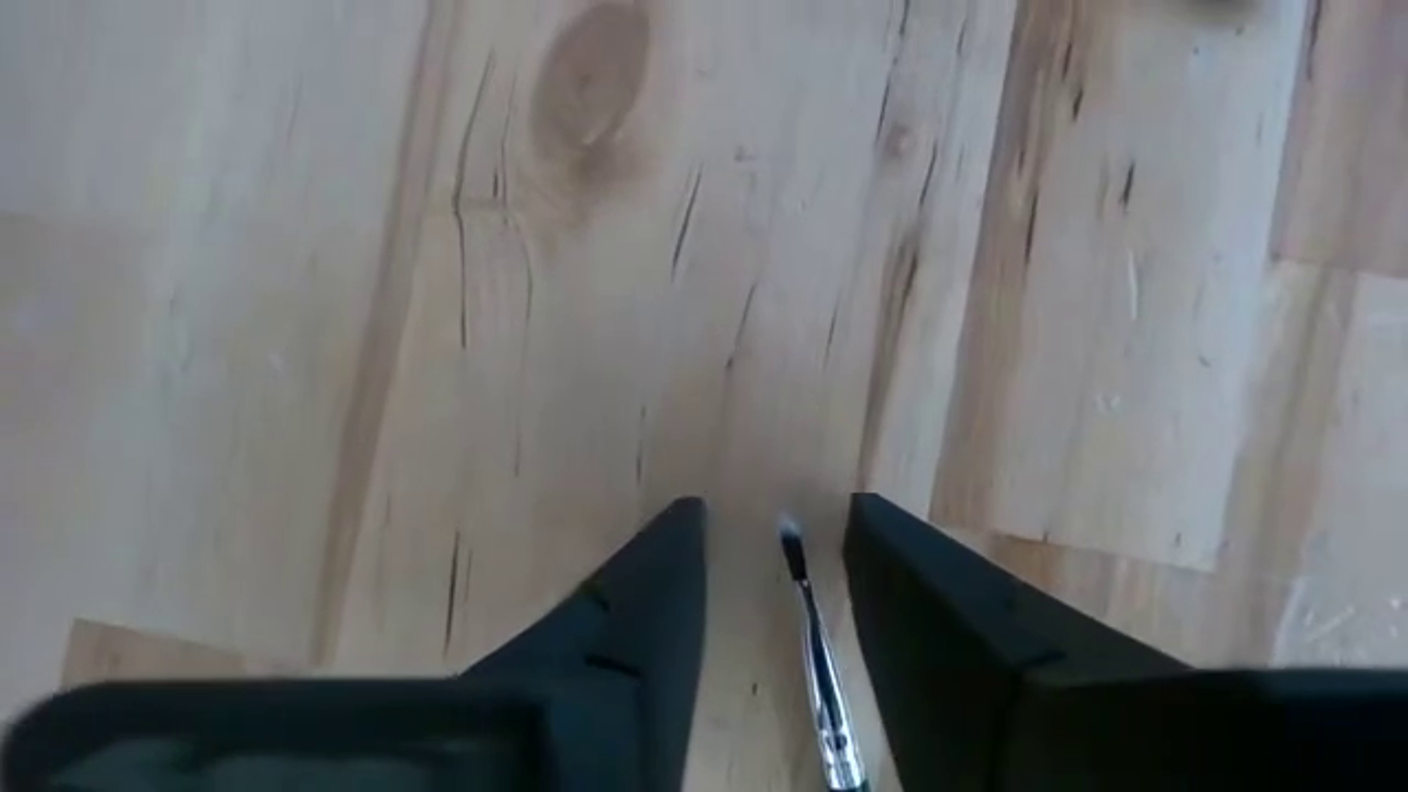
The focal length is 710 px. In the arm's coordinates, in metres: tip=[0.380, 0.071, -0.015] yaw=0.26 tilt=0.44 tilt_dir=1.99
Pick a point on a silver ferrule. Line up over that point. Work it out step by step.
Silver ferrule: pixel (815, 658)
Going straight down, the gripper lands at: (787, 516)
Error right in the picture ≈ 0.004 m
Error up in the picture ≈ -0.020 m
Picture right, in the arm's axes = (cos(yaw), sin(yaw)) = (cos(0.26), sin(0.26)) = (0.966, 0.257)
Picture up, in the arm's axes = (-sin(yaw), cos(yaw)) = (-0.257, 0.966)
Move = error right · picture right + error up · picture up = 0.004 · (0.966, 0.257) + (-0.020) · (-0.257, 0.966) = (0.009, -0.018) m
New position = tip + move = (0.380, 0.071) + (0.009, -0.018) = (0.389, 0.053) m
Length of the move = √(0.009² + (-0.018)²) = 0.02012 m
Lined up already (within 0.02 m)? 0.02012 ≥ 0.02, so no
